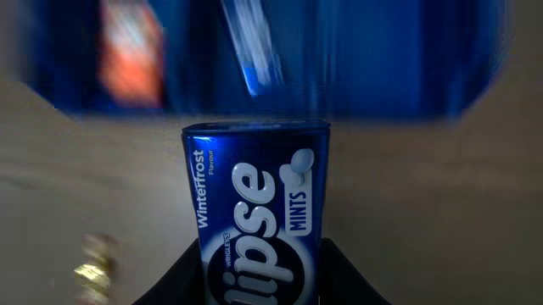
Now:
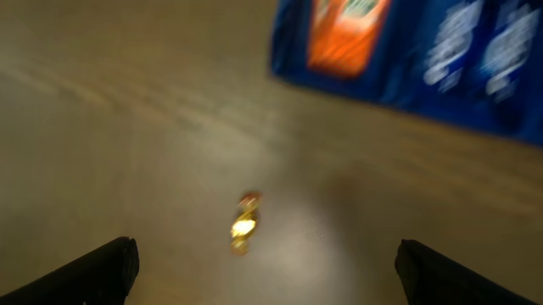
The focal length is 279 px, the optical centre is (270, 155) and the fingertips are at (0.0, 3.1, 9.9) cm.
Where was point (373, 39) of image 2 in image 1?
[160, 65]
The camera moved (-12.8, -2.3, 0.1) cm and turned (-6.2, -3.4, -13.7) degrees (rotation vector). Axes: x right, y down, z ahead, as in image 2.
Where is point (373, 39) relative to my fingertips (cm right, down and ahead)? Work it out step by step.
In image 1: (160, 65)
Lens distortion: small
Without the rotation = (160, 65) rotated by (6.2, 3.4, 13.7) degrees = (202, 10)
Shift in x = 202 - 373 = -171 px
Pixels from centre = 202 - 270 = -68 px
Depth = (focal length · move right - pixels from centre · move ahead) / shift = (279 · (-12.8) - (-68) · 0.1) / (-171) = (-3571.2 - (-6.8)) / (-171) = -3564.4 / (-171) = 20.8 cm
Right of the camera = (x - centre x) · depth / focal length = (373 - 270) · 20.8 / 279 = 7.7 cm
Down from the camera = (y - centre y) · depth / focal length = (39 - 155) · 20.8 / 279 = -8.6 cm
Offset = (right, down, depth) - fingertips = (7.7, -8.6, 20.8) - (0.0, 3.1, 9.9) = (7.7, -11.7, 10.9) cm
Between the fingers? no
